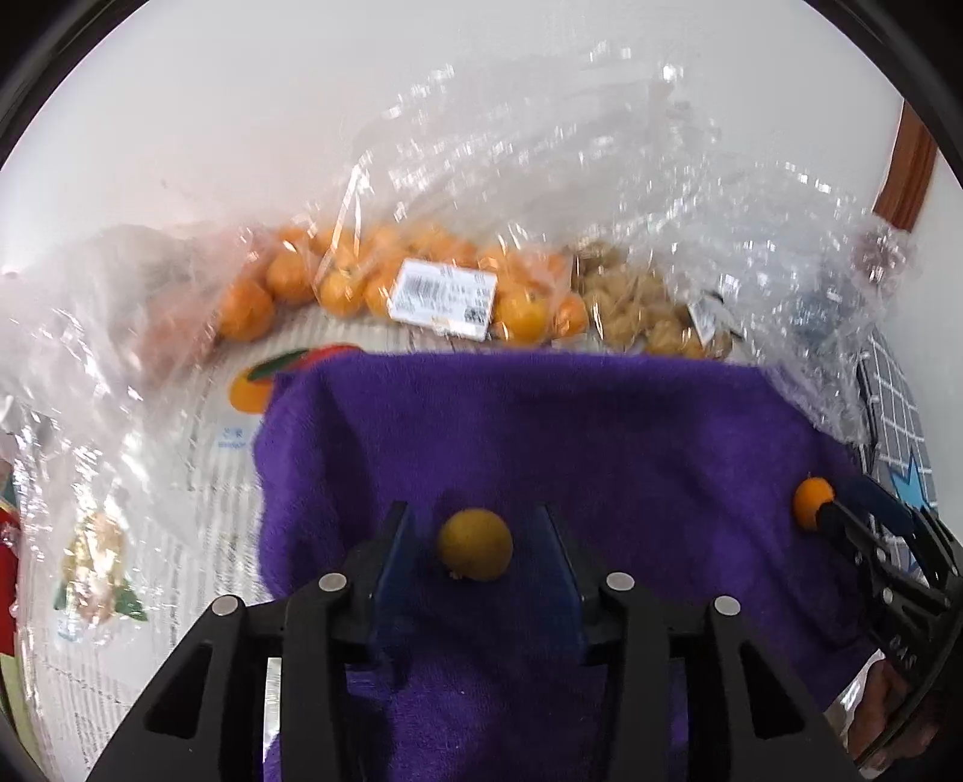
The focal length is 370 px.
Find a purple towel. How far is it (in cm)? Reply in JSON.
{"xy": [602, 433], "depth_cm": 18.0}
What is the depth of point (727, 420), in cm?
19.2
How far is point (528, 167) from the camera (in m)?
0.197
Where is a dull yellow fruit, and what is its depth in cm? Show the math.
Position in the image: (473, 544)
Edges: (438, 538), (512, 550)
Size in the image = √((512 − 438)² + (550 − 538)²) = 75 px
Actual size ≈ 2.7 cm
Depth = focal length × actual size / size in the image = 370 × 2.7 / 75 = 13.3 cm
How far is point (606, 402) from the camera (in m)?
0.176
